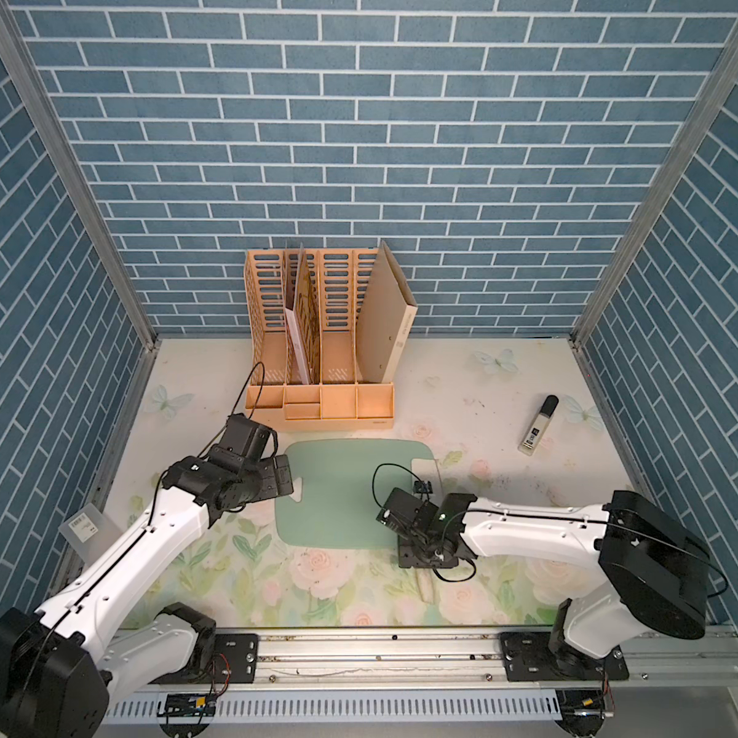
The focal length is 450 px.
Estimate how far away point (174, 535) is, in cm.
50.0
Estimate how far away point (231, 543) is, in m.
0.880
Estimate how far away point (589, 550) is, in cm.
47.1
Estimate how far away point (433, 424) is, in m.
1.058
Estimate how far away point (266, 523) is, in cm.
90.5
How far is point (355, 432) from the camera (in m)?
1.033
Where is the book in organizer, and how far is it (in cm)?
(301, 321), 91.1 cm
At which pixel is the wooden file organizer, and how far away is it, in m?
(304, 337), 0.952 m
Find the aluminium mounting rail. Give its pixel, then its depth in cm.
(443, 681), 74.2 cm
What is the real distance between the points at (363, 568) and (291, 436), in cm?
32.9
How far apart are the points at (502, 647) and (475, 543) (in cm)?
30.6
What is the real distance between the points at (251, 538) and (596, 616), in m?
0.593
